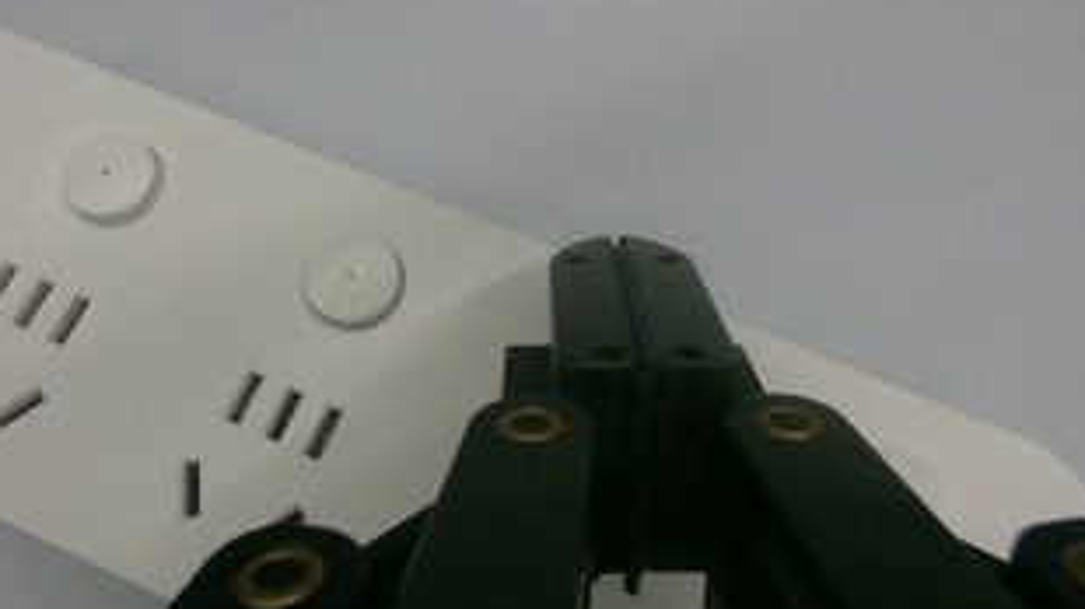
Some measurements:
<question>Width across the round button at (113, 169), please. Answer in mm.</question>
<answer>Close to 15 mm.</answer>
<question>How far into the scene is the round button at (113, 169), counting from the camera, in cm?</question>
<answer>Around 11.9 cm.</answer>
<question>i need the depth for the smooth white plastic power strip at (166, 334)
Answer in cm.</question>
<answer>The smooth white plastic power strip at (166, 334) sits about 11.3 cm away.</answer>
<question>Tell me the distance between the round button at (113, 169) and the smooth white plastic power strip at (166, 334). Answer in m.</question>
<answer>0.029 m or so.</answer>
